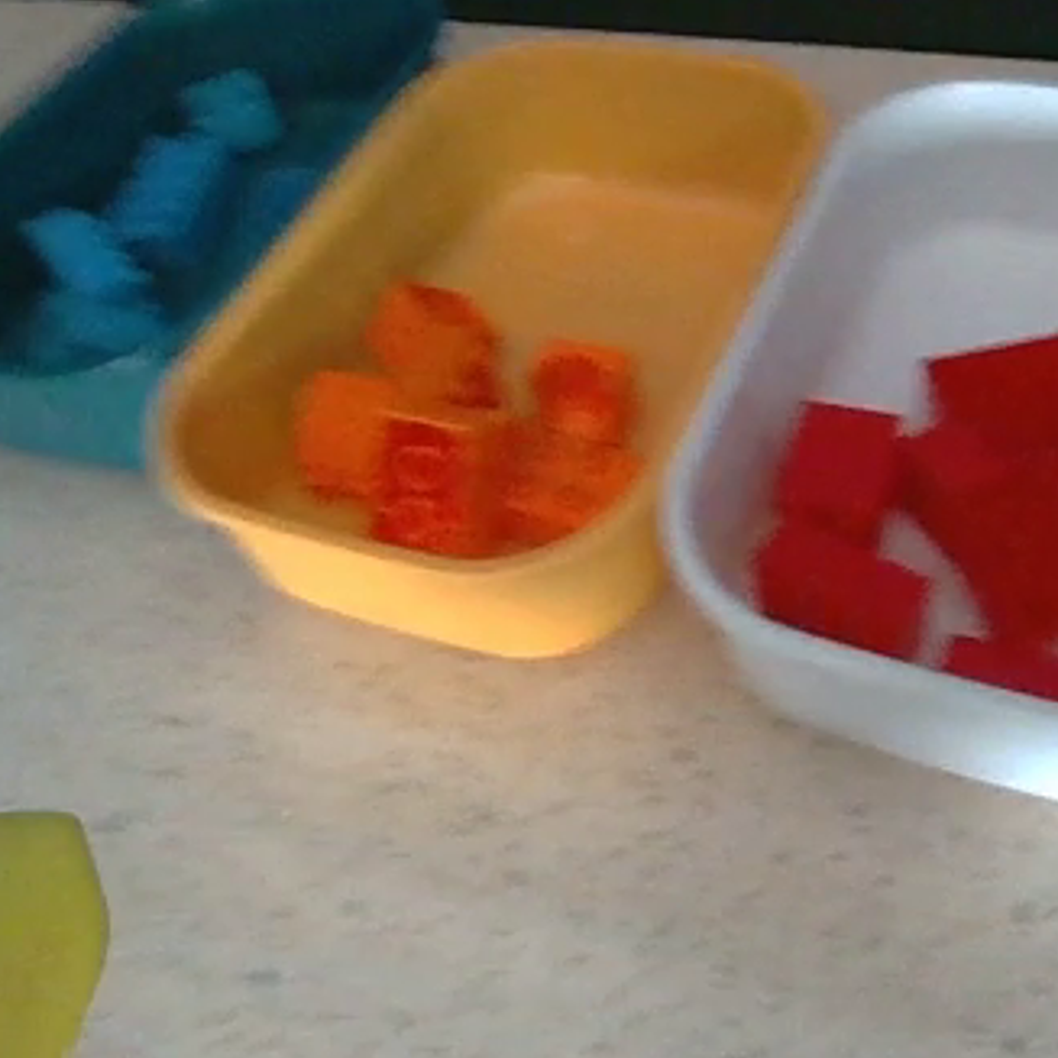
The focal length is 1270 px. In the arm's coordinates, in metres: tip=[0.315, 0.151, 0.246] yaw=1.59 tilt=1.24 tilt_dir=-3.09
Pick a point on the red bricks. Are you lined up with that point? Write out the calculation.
Red bricks: at (1020, 499)
Where the gripper would land if lowered vertically: below the picture
Error right in the picture ≈ 0.067 m
Error up in the picture ≈ 0.191 m
Picture right, in the arm's axes = (cos(yaw), sin(yaw)) = (cos(1.59), sin(1.59)) = (-0.019, 1.000)
Picture up, in the arm's axes = (-sin(yaw), cos(yaw)) = (-1.000, -0.019)
Move = error right * picture right + error up * picture up = 0.067 * (-0.019, 1.000) + 0.191 * (-1.000, -0.019) = (-0.192, 0.063) m
Goal = tip + move = (0.315, 0.151) + (-0.192, 0.063) = (0.123, 0.214) m
Length of the move = sqrt((-0.192)^2 + 0.063^2) = 0.202 m
Lined up (within 0.02 m)? 0.202 >= 0.02, so no
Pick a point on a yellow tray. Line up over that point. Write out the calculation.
Yellow tray: at (422, 590)
Where the gripper would land if lowered vertically: below the picture
Error right in the picture ≈ -0.098 m
Error up in the picture ≈ 0.166 m
Picture right, in the arm's axes = (cos(yaw), sin(yaw)) = (cos(1.59), sin(1.59)) = (-0.019, 1.000)
Picture up, in the arm's axes = (-sin(yaw), cos(yaw)) = (-1.000, -0.019)
Move = error right * picture right + error up * picture up = -0.098 * (-0.019, 1.000) + 0.166 * (-1.000, -0.019) = (-0.164, -0.101) m
Goal = tip + move = (0.315, 0.151) + (-0.164, -0.101) = (0.151, 0.050) m
Length of the move = sqrt((-0.164)^2 + (-0.101)^2) = 0.193 m
Already lined up (within 0.02 m)? 0.193 >= 0.02, so no
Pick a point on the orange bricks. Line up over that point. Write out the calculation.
Orange bricks: at (441, 451)
Where the gripper would land if lowered vertically: below the picture
Error right in the picture ≈ -0.098 m
Error up in the picture ≈ 0.212 m
Picture right, in the arm's axes = (cos(yaw), sin(yaw)) = (cos(1.59), sin(1.59)) = (-0.019, 1.000)
Picture up, in the arm's axes = (-sin(yaw), cos(yaw)) = (-1.000, -0.019)
Move = error right * picture right + error up * picture up = -0.098 * (-0.019, 1.000) + 0.212 * (-1.000, -0.019) = (-0.210, -0.102) m
Goal = tip + move = (0.315, 0.151) + (-0.210, -0.102) = (0.105, 0.049) m
Length of the move = sqrt((-0.210)^2 + (-0.102)^2) = 0.233 m
Already lined up (within 0.02 m)? 0.233 >= 0.02, so no
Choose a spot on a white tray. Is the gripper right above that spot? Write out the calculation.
White tray: at (1020, 755)
Where the gripper would land if lowered vertically: below the picture
Error right in the picture ≈ 0.053 m
Error up in the picture ≈ 0.114 m
Picture right, in the arm's axes = (cos(yaw), sin(yaw)) = (cos(1.59), sin(1.59)) = (-0.019, 1.000)
Picture up, in the arm's axes = (-sin(yaw), cos(yaw)) = (-1.000, -0.019)
Move = error right * picture right + error up * picture up = 0.053 * (-0.019, 1.000) + 0.114 * (-1.000, -0.019) = (-0.115, 0.051) m
Goal = tip + move = (0.315, 0.151) + (-0.115, 0.051) = (0.200, 0.202) m
Length of the move = sqrt((-0.115)^2 + 0.051^2) = 0.126 m
Lined up (within 0.02 m)? 0.126 >= 0.02, so no
